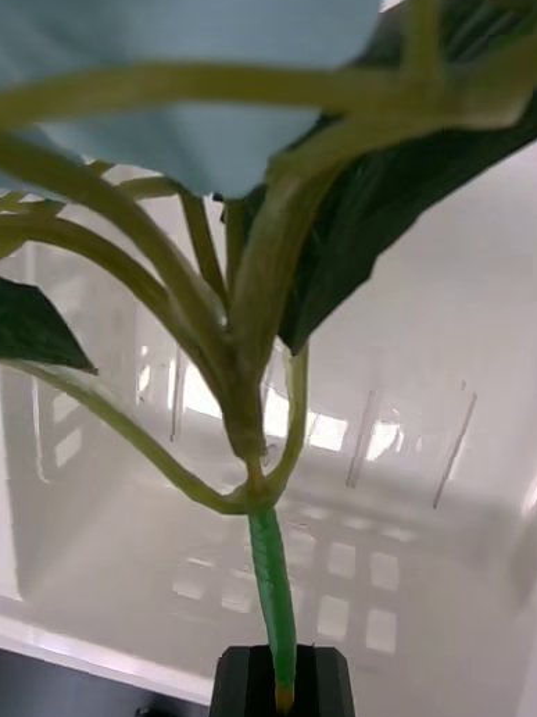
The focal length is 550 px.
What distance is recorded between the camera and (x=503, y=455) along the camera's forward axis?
0.28 meters

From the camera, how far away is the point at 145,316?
300mm

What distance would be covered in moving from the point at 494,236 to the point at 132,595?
0.24 metres

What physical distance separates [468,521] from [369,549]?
5.9 cm

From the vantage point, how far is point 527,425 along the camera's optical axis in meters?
0.28

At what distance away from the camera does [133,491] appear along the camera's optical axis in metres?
0.33

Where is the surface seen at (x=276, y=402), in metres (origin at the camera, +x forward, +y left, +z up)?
(0.303, -0.005, -0.025)

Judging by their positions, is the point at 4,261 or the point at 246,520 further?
the point at 246,520

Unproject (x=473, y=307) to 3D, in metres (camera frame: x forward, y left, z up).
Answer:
(0.260, -0.099, 0.024)

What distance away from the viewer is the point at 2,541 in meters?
0.24

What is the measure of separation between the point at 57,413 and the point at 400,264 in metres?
0.17

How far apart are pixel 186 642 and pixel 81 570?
68mm

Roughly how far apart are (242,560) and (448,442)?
5.14 inches

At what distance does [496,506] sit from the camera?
0.30 m

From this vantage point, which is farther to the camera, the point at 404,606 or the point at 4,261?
the point at 404,606

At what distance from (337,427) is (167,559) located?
0.12 meters

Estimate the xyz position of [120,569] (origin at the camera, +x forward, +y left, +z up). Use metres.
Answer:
(0.280, 0.078, -0.110)

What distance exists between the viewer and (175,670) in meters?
0.24

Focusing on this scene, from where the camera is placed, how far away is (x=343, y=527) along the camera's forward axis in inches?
12.60

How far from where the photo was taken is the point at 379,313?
0.892ft
